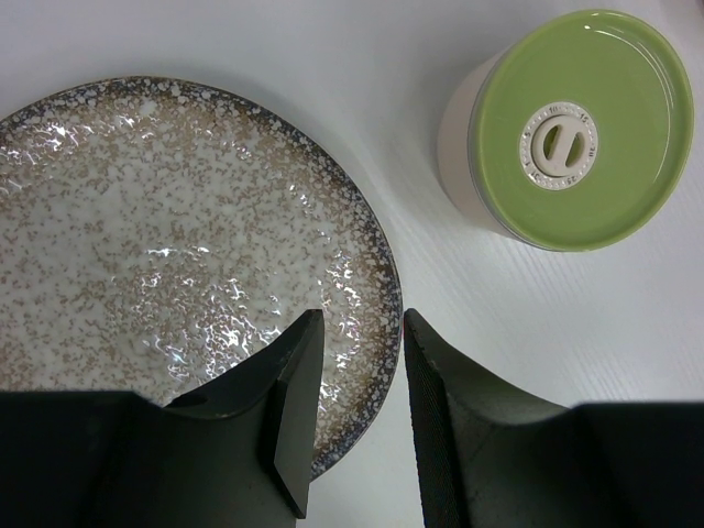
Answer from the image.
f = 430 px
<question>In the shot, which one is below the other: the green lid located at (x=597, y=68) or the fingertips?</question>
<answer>the fingertips</answer>
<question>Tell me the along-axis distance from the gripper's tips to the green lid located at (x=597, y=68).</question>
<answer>12.4 centimetres</answer>
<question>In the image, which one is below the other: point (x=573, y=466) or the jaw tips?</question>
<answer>point (x=573, y=466)</answer>
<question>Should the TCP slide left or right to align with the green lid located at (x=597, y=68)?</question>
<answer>right</answer>
